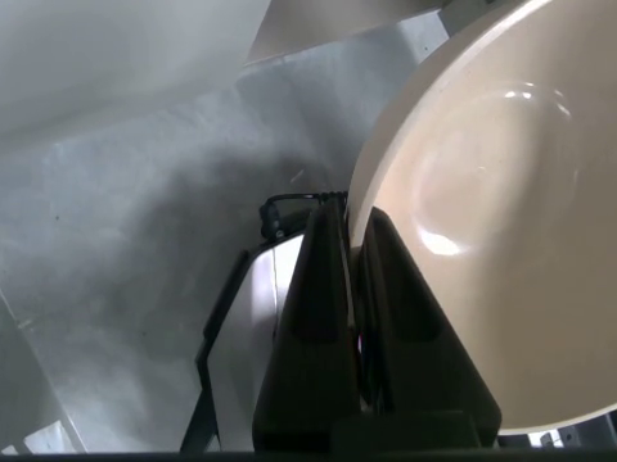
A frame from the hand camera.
Estimate depth: the spot at pixel (x=1, y=75). Answer in metres. Number only.
0.282
Quick one: the spot at pixel (x=528, y=198) nearer the lens than the spot at pixel (x=95, y=317)? (yes/no)
Yes
How far from the camera would you say the spot at pixel (x=17, y=286) is, in metres? Number only.
0.618
ok so the spot at pixel (x=35, y=152) and the spot at pixel (x=562, y=295), which one is further away from the camera in this shot
spot at pixel (x=35, y=152)
Depth reading at the spot at pixel (x=244, y=419), in metres? Number only.
0.519
